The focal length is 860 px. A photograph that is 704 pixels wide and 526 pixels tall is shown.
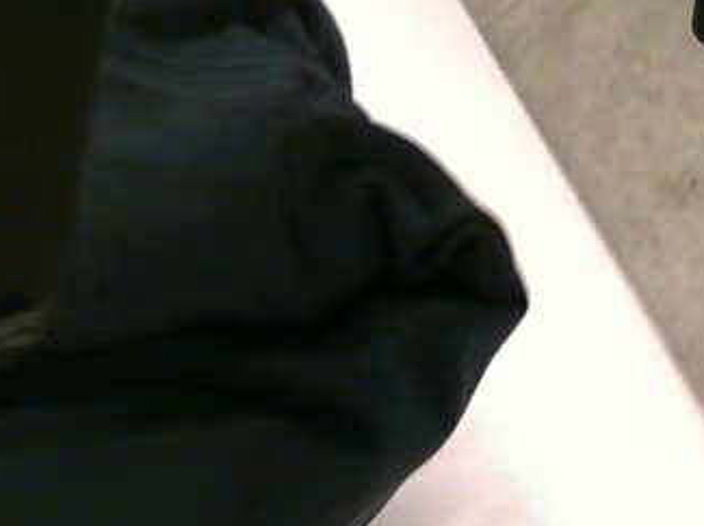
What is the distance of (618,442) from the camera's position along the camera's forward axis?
45.6 cm

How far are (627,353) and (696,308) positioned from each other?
82 millimetres

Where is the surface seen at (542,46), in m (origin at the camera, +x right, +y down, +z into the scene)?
(0.149, -0.168, 0.655)

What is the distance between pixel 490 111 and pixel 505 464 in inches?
12.02

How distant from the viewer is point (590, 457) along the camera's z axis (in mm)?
425

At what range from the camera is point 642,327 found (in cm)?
57.8

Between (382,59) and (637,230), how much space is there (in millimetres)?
229

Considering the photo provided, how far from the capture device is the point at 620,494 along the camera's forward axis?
1.398 ft

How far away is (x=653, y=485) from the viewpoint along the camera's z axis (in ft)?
1.497

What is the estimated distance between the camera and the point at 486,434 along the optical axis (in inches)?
14.77

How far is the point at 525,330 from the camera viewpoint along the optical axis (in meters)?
0.456

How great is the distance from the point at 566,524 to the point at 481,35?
0.430 metres

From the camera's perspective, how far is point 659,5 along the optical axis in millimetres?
592

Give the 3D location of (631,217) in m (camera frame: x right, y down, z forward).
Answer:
(0.205, -0.033, 0.607)

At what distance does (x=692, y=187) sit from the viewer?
577mm

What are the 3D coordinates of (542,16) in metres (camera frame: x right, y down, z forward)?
(0.148, -0.192, 0.653)
